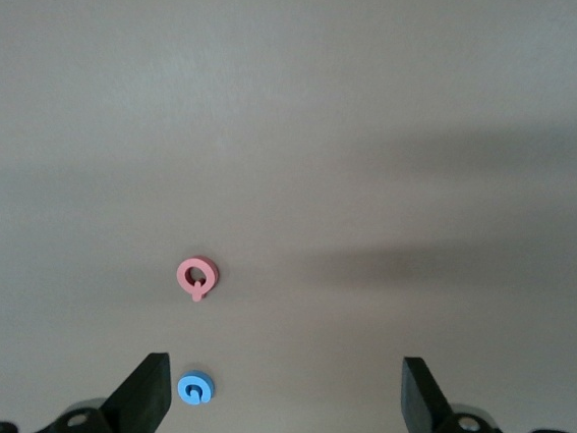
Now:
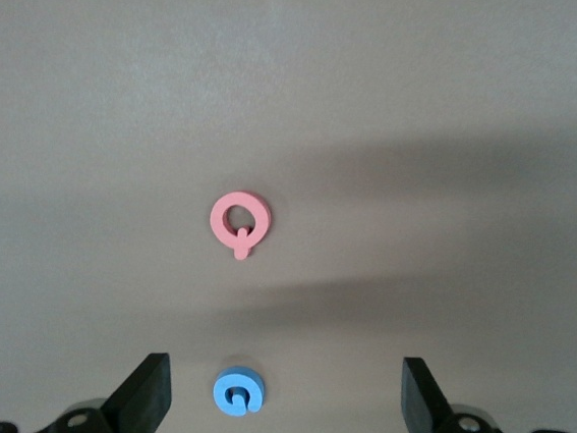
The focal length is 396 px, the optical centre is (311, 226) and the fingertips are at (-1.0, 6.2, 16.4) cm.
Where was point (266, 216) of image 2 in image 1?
[213, 275]
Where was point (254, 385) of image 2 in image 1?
[205, 384]
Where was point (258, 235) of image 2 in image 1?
[209, 286]
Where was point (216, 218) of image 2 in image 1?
[180, 274]
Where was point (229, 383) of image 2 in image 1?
[188, 382]
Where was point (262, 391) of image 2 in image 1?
[211, 388]
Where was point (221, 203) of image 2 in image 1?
[183, 265]
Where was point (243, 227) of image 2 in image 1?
[198, 280]
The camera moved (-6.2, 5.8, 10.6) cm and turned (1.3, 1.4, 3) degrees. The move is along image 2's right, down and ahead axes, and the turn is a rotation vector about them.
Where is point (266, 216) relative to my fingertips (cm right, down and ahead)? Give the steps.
In image 1: (213, 275)
Lens distortion: small
Corrected for the turn = (213, 275) rotated by (-1.3, -1.4, -3) degrees = (205, 290)
Parallax in y = 290 - 216 = 74 px
Pixels from centre = 290 - 226 = 64 px
Depth = (focal length * move down - pixels from centre * move ahead) / parallax = (396 * 5.8 - 64 * 10.6) / 74 = (2296.8 - 678.4) / 74 = 1618.4 / 74 = 21.9 cm
Right of the camera = (x - centre x) * depth / focal length = (266 - 311) * 21.9 / 396 = -2.5 cm
Down from the camera = (y - centre y) * depth / focal length = (216 - 226) * 21.9 / 396 = -0.6 cm
Offset = (right, down, depth) - fingertips = (-2.5, -0.6, 21.9) - (-1.0, 6.2, 16.4) = (-1.5, -6.8, 5.5) cm
Between the fingers? no
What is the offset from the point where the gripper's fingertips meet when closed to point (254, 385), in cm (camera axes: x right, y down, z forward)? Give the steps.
In image 1: (205, 384)
Lens distortion: small
Corrected for the turn = (205, 384) rotated by (-1.3, -1.4, -3) degrees = (202, 401)
Parallax in x = 202 - 254 = -52 px
Pixels from centre = 202 - 311 = -109 px
Depth = (focal length * move right - pixels from centre * move ahead) / parallax = (396 * (-6.2) - (-109) * 10.6) / (-52) = (-2455.2 - (-1155.4)) / (-52) = -1299.8 / (-52) = 25.0 cm
Right of the camera = (x - centre x) * depth / focal length = (254 - 311) * 25.0 / 396 = -3.6 cm
Down from the camera = (y - centre y) * depth / focal length = (385 - 226) * 25.0 / 396 = 10.0 cm
Offset = (right, down, depth) - fingertips = (-3.6, 10.0, 25.0) - (-1.0, 6.2, 16.4) = (-2.6, 3.8, 8.6) cm
Between the fingers? no
